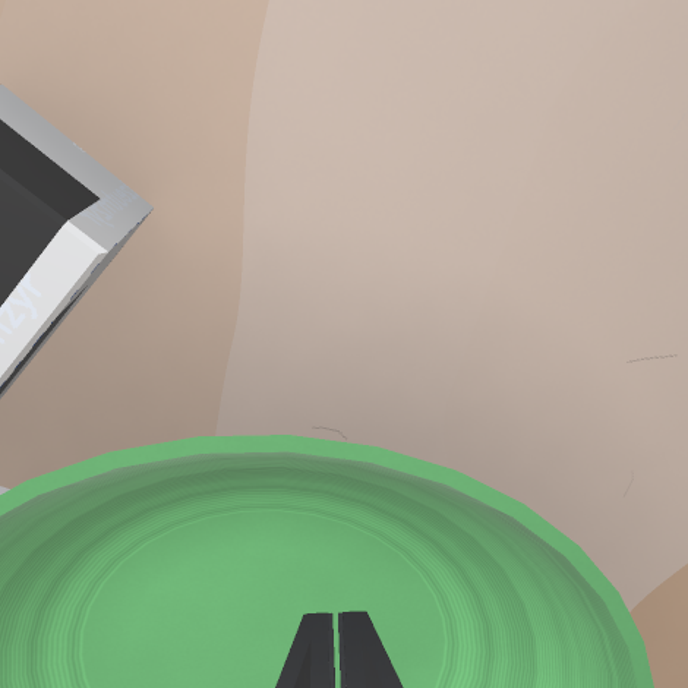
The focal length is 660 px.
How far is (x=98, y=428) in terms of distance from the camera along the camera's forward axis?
135 millimetres

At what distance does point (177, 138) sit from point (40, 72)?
0.079 ft

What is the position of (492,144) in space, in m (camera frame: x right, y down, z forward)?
(0.027, -0.036, 0.119)

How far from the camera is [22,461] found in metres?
0.14

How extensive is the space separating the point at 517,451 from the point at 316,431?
44mm

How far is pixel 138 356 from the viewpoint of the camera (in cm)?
13.0

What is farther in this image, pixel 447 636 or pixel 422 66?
pixel 447 636

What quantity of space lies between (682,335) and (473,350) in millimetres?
43

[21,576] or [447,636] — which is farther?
[447,636]

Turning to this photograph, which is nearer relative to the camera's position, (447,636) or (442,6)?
(442,6)

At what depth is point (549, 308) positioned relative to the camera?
0.13 m

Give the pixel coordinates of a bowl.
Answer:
(223, 592)

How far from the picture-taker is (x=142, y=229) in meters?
0.12

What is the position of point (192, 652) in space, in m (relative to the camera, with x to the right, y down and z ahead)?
(-0.035, 0.072, 0.154)

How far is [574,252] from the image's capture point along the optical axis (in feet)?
0.42

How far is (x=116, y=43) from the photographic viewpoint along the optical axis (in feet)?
0.36

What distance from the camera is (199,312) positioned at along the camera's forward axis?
0.417 ft

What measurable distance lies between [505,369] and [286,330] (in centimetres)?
4.6
